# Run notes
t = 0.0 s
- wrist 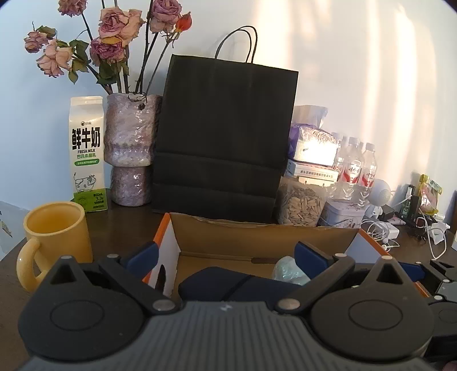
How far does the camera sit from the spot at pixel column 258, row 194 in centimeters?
43.8 cm
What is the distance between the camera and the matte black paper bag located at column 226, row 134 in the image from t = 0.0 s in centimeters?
40.1 cm
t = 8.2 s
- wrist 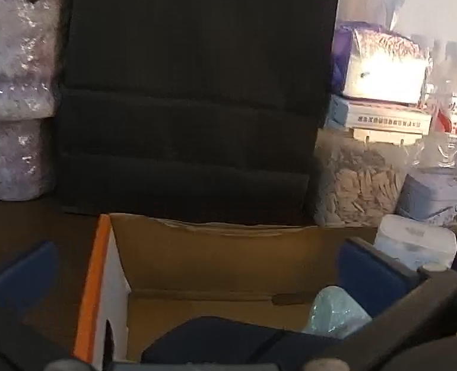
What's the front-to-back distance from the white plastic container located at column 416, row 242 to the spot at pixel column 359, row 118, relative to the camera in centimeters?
10.4 cm
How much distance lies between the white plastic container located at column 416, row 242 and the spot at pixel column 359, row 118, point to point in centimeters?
15.0 cm
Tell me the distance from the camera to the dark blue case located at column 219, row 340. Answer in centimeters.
25.0 cm
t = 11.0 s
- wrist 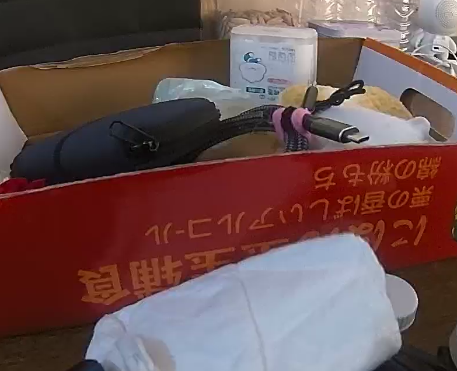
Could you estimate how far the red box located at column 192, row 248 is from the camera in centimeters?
16.6 cm
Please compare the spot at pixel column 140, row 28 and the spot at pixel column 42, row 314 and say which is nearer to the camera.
the spot at pixel column 42, row 314
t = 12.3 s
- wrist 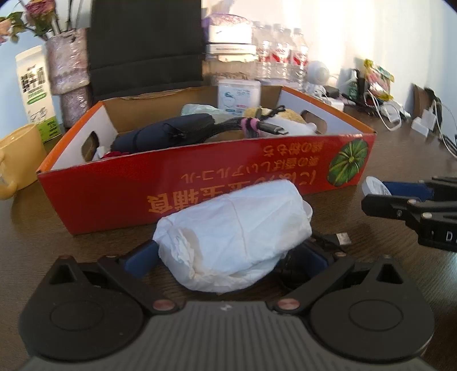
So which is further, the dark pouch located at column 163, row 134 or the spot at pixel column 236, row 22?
the spot at pixel column 236, row 22
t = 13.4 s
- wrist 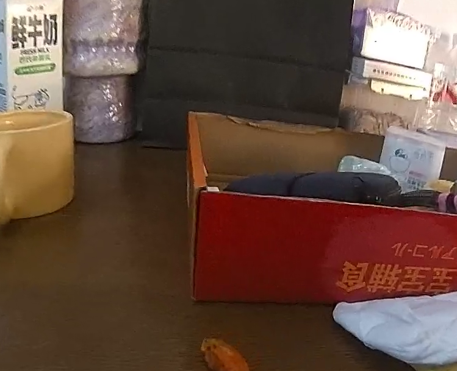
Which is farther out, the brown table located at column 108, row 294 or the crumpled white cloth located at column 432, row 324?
the brown table
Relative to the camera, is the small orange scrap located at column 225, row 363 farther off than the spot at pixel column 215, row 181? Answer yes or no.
no
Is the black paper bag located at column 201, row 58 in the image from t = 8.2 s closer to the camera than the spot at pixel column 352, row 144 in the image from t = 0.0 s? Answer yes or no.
yes
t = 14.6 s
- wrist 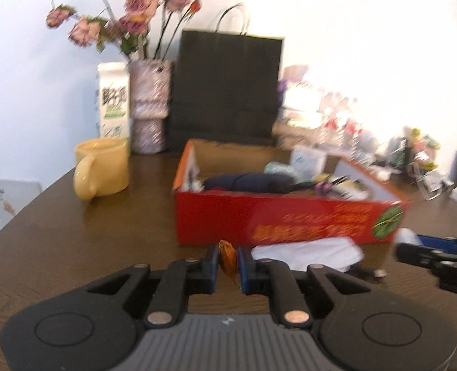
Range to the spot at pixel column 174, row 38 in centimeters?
55.4 cm
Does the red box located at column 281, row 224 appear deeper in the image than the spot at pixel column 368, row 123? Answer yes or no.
no
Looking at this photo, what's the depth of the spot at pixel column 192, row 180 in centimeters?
36.8 cm
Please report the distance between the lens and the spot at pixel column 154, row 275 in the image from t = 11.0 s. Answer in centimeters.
16.9 cm
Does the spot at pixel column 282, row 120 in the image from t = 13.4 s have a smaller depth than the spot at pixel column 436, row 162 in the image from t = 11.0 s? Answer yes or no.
no
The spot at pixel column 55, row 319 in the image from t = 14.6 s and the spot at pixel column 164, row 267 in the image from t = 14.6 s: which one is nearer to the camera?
the spot at pixel column 55, row 319 in the image from t = 14.6 s
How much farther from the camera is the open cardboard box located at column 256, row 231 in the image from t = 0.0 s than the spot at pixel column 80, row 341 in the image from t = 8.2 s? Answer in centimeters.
12.3 cm
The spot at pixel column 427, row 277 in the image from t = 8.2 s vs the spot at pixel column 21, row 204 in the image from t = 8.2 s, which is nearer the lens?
the spot at pixel column 427, row 277 in the image from t = 8.2 s
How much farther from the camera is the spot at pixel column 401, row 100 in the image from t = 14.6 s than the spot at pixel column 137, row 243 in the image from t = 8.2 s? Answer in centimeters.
35.9 cm
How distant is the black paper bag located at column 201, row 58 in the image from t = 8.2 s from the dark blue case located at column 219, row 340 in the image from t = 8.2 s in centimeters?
26.7 cm
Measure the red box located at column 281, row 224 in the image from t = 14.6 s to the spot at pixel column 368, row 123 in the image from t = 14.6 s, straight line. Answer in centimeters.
68.1 cm
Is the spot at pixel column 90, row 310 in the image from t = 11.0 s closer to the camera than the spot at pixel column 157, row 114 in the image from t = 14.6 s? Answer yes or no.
yes
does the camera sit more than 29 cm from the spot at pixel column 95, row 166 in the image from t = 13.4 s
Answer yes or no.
yes
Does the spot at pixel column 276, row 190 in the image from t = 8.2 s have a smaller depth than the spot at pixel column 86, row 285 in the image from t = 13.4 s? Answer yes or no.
no
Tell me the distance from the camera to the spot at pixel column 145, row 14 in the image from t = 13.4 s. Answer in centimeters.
57.5 cm
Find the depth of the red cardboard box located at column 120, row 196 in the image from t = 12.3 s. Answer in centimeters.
15.1 cm
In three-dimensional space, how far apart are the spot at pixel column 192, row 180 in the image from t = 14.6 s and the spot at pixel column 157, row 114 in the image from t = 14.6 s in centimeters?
27.4 cm
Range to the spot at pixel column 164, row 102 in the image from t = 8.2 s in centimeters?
42.2 cm
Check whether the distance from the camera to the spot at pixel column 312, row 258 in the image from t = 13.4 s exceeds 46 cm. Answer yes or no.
no
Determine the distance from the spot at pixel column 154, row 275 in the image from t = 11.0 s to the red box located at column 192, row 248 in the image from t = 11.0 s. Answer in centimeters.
2.0 cm
